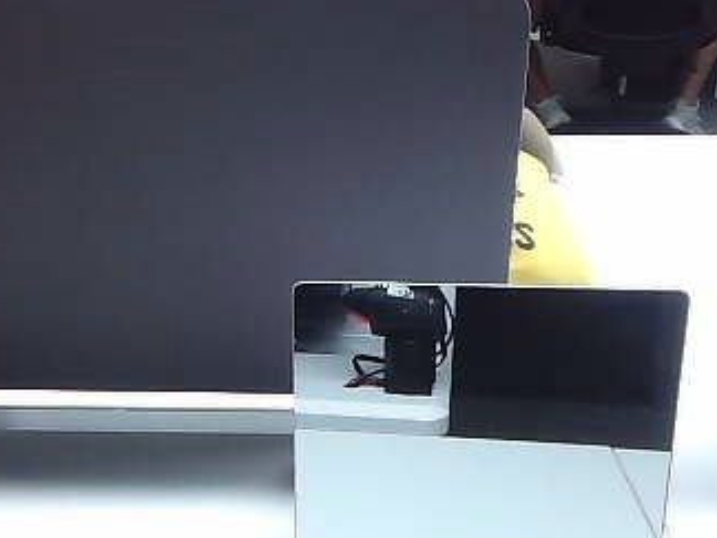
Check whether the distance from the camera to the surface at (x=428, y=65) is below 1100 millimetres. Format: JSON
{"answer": true}
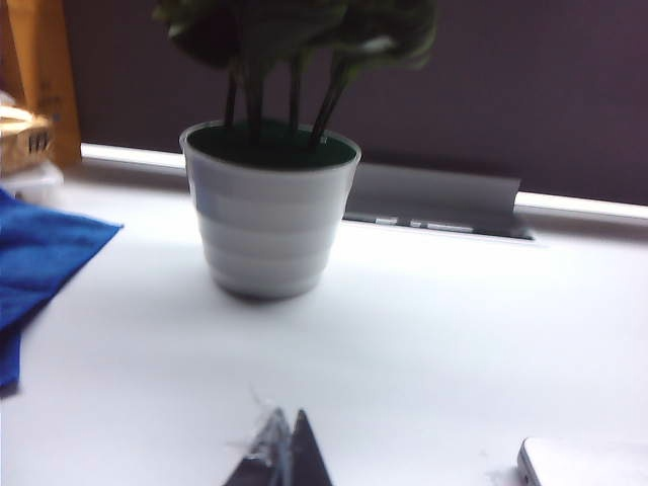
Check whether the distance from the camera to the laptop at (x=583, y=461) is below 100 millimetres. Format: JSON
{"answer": false}
